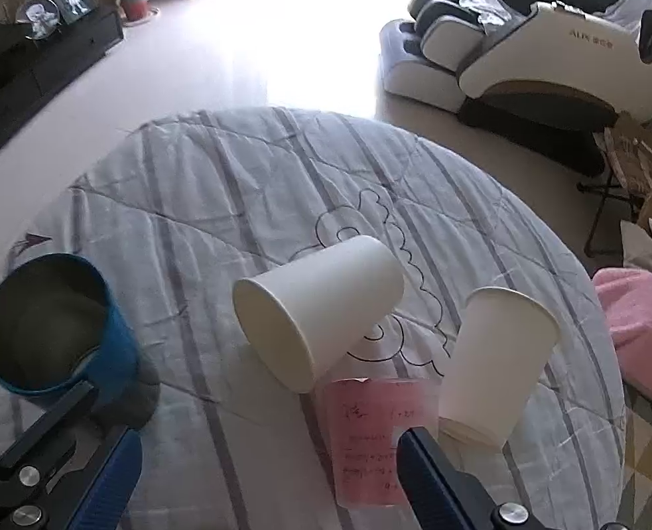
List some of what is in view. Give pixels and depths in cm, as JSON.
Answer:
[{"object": "white paper cup", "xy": [318, 308], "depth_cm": 20.5}, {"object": "tiled floor", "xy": [63, 139], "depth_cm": 121.3}, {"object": "pink paper note", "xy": [371, 438], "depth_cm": 18.7}, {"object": "massage chair", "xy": [540, 53], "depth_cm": 117.5}]

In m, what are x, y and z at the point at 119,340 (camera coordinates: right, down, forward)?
(-0.085, 0.030, 0.151)

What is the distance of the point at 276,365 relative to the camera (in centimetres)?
23.5

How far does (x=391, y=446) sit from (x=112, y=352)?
5.37 inches

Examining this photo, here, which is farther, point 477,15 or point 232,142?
point 477,15

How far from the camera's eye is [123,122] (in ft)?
4.248

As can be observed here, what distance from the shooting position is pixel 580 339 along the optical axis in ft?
1.007

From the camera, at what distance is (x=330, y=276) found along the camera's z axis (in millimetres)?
221

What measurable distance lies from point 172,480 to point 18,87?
1.594m

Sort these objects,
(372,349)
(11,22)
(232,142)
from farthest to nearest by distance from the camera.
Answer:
1. (11,22)
2. (232,142)
3. (372,349)

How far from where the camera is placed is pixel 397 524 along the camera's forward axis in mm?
210

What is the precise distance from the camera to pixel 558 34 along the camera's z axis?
1.074 meters

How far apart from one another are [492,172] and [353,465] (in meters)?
1.545

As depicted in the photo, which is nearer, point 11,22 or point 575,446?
point 575,446

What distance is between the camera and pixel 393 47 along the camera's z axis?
1.560 meters

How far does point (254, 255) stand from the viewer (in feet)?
0.937

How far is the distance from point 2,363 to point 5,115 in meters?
1.542

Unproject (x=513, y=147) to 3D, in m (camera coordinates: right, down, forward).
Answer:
(0.838, -0.539, 1.635)
